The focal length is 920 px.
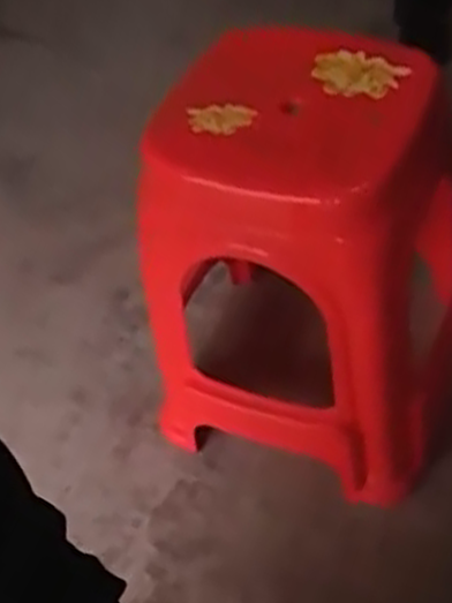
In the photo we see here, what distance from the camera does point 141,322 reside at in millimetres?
1502

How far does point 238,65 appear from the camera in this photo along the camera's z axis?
1.08 metres

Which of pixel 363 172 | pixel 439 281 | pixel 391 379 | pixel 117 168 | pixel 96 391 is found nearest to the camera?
pixel 363 172

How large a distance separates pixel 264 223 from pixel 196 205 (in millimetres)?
87

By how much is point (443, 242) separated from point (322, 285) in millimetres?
333

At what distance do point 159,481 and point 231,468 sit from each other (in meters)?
0.12

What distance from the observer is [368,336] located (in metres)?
1.04

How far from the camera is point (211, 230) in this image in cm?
100.5

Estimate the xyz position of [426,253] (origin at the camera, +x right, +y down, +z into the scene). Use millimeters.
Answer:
(280, -68, 1280)

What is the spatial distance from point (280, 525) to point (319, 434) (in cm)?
15.0

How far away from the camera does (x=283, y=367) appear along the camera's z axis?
1441 mm

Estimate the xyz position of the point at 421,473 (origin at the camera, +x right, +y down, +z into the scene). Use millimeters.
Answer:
(268, 235, 1229)

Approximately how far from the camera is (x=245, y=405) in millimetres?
1139

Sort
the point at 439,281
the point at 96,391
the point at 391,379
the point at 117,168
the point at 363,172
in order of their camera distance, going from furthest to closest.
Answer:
the point at 117,168 → the point at 96,391 → the point at 439,281 → the point at 391,379 → the point at 363,172

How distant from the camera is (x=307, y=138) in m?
0.98

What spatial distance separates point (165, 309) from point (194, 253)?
4.99 inches

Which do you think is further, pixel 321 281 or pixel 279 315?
pixel 279 315

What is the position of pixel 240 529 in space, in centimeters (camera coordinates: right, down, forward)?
(1.8, 30.1, 119.4)

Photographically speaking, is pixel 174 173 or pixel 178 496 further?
pixel 178 496

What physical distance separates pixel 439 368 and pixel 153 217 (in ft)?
1.69

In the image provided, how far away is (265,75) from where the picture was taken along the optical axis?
1.05 m

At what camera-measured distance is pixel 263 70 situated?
105.5 centimetres

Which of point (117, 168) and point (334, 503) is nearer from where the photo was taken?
point (334, 503)
